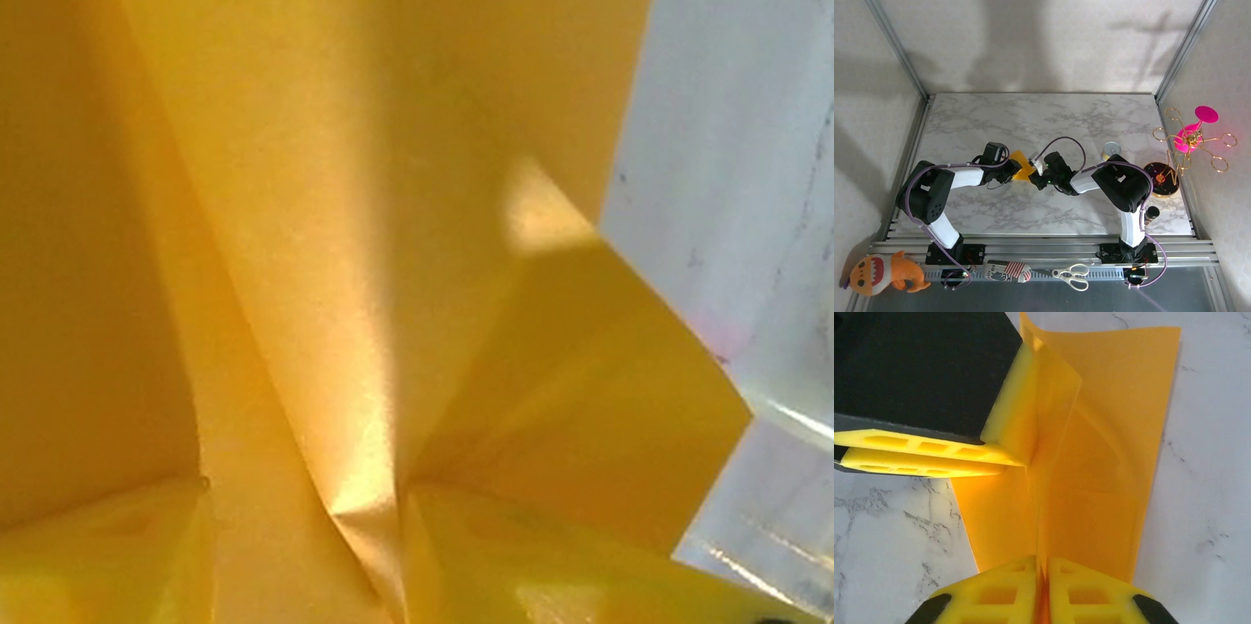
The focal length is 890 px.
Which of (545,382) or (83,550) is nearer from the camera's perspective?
(83,550)

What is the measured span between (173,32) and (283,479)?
0.05 meters

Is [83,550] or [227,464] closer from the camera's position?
[83,550]

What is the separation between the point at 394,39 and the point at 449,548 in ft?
0.15

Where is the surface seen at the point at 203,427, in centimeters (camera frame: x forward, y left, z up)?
(8.7, 2.1, -1.1)

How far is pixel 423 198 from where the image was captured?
0.09 m

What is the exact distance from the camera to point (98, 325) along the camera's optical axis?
73 millimetres

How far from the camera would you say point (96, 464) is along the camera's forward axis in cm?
7.9

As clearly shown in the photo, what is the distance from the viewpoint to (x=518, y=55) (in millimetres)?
99

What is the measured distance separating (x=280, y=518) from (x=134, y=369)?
0.03 m

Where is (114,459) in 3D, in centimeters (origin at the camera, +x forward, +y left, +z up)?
(8.0, 2.8, -1.4)

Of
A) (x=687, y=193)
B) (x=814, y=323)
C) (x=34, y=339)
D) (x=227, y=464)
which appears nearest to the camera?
(x=34, y=339)

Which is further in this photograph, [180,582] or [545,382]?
[545,382]

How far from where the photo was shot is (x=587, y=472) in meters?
0.12

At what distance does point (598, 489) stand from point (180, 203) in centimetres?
6.9

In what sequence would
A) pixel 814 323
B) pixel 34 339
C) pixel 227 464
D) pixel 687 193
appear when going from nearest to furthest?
pixel 34 339 → pixel 227 464 → pixel 687 193 → pixel 814 323

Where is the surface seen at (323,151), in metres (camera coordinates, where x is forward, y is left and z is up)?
(0.081, 0.009, 0.015)

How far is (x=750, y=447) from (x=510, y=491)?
150 mm

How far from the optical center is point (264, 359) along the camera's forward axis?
0.290ft

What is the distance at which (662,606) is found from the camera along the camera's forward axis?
0.07m

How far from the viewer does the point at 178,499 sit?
8.3 cm

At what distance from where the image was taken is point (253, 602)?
0.341 feet

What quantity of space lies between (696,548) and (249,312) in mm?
192
